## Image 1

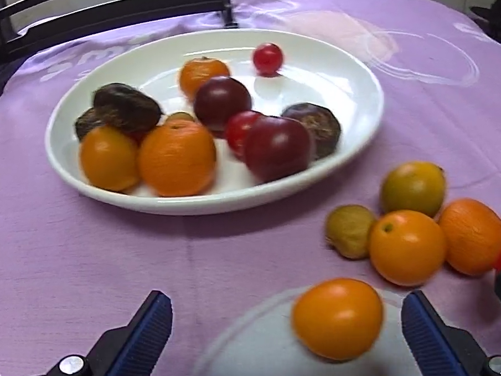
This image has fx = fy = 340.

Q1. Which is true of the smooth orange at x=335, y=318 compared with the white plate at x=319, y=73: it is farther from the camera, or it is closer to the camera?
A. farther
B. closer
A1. B.

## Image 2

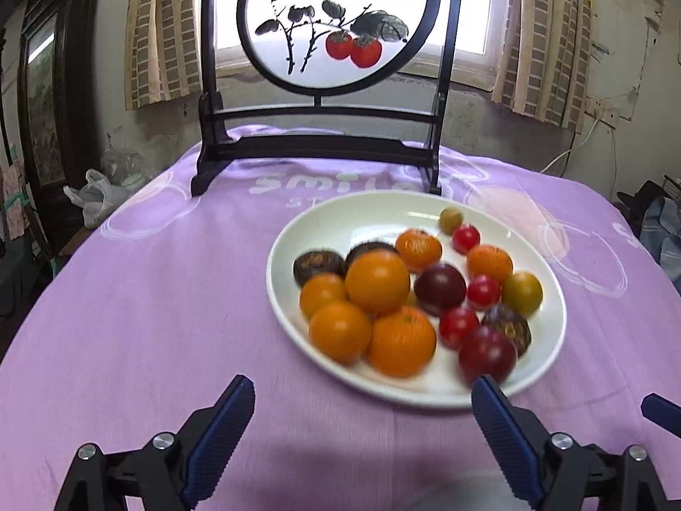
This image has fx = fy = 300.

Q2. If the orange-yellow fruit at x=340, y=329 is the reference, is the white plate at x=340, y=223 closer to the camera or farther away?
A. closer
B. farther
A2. B.

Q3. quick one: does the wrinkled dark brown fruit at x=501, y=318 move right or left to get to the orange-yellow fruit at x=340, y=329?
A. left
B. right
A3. A.

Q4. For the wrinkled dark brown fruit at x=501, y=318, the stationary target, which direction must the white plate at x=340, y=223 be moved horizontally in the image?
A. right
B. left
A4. A.

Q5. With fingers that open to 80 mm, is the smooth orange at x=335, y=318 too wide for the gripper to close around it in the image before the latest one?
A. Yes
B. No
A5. B.

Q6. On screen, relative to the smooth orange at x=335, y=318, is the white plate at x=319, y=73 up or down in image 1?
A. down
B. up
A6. B.

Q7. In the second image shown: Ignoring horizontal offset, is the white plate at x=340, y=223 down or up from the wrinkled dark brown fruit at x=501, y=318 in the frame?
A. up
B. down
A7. A.

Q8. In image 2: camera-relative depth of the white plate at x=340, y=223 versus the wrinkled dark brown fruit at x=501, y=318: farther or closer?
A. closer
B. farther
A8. B.

